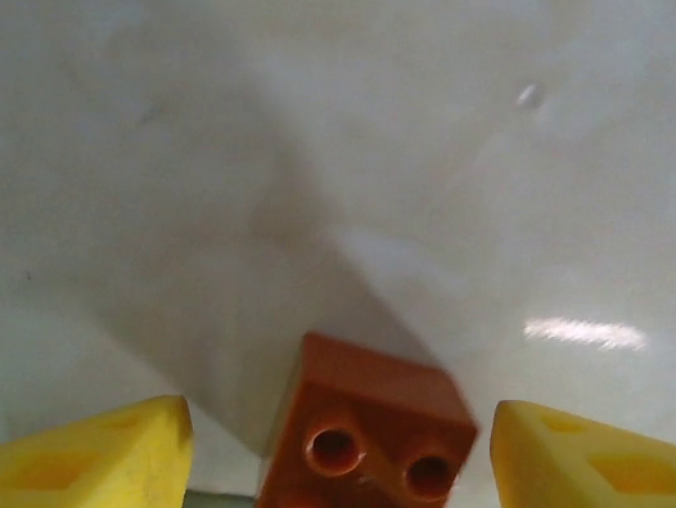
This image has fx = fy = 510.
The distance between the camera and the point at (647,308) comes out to 100 mm.
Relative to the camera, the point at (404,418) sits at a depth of 83 mm.
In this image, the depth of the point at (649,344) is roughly 102 mm.
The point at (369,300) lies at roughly 98 mm from the camera.
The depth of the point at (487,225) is 95 mm.
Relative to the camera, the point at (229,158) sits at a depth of 91 mm.
